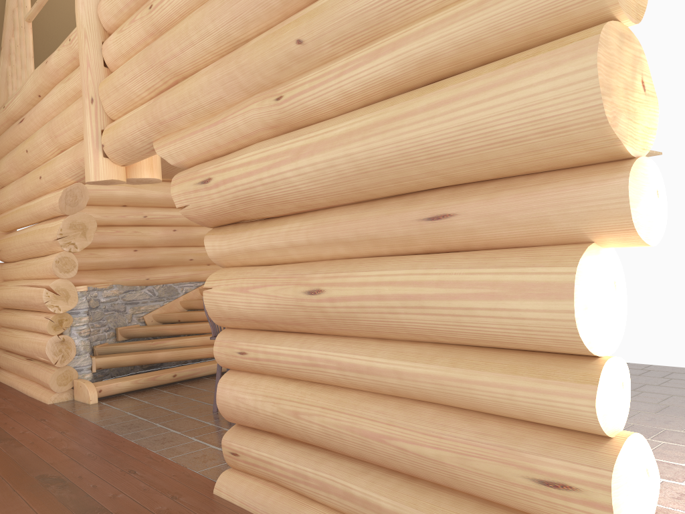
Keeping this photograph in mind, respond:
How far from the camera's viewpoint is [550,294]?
2305 mm

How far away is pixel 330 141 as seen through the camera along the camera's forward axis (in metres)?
3.24

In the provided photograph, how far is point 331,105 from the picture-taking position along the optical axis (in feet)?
11.2

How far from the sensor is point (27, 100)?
330 inches

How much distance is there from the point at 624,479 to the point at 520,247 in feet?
3.29

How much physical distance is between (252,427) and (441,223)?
2.20 m

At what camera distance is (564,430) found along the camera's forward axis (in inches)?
95.4

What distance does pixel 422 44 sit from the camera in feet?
9.22

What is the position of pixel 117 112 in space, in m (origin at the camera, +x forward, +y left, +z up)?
(5.90, 2.24, 1.44)

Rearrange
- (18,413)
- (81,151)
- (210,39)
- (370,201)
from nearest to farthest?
(370,201), (210,39), (81,151), (18,413)

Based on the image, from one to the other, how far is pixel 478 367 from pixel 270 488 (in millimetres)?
1967

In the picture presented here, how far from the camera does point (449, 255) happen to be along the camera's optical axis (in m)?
2.84

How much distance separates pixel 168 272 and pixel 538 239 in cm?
854

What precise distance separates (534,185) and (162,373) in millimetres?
7052

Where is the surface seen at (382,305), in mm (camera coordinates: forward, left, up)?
(3003, -202, -246)

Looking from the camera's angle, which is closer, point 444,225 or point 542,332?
point 542,332

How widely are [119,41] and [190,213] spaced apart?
7.54 feet

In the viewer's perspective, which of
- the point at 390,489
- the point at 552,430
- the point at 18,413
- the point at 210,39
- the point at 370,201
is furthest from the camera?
the point at 18,413

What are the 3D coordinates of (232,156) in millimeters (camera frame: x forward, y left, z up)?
(4141, 768, 703)

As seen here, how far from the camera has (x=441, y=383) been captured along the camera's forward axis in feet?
9.07

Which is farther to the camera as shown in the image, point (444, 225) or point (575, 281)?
point (444, 225)

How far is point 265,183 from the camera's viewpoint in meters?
3.71

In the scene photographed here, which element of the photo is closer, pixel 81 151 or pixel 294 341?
pixel 294 341
